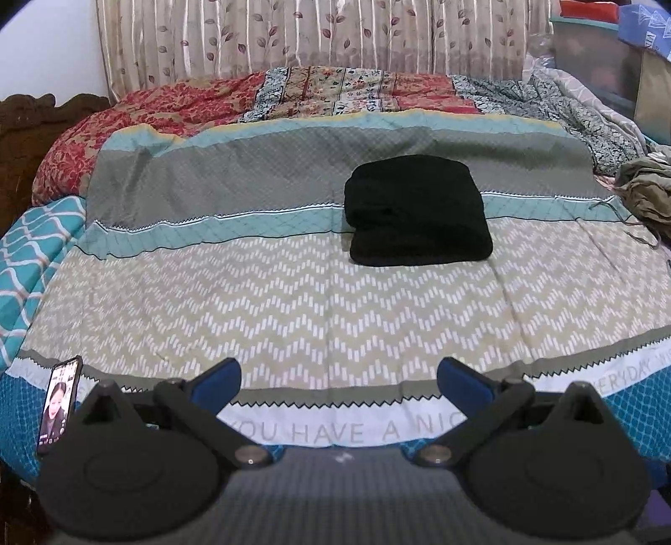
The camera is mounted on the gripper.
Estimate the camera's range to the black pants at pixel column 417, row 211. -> About 0.401 m.
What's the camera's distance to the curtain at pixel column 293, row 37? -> About 0.949 m.
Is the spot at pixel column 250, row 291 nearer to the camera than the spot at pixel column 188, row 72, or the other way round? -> The spot at pixel column 250, row 291.
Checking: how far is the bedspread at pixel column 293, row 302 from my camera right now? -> About 0.376 m.
